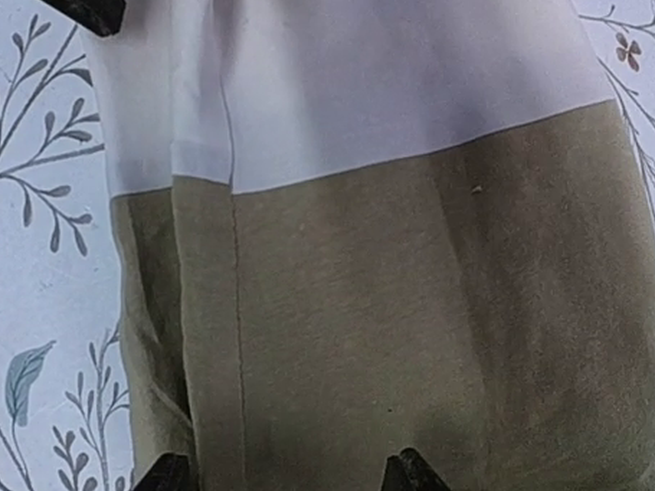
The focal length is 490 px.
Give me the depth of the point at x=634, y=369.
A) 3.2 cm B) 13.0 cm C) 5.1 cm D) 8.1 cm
B
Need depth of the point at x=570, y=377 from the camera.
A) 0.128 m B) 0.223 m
A
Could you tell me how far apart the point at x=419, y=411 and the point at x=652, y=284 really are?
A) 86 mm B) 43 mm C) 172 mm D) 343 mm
A
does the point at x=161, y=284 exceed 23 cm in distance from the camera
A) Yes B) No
B
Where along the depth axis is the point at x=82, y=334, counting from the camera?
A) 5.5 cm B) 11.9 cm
B
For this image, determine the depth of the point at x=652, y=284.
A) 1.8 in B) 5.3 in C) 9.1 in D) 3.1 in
B
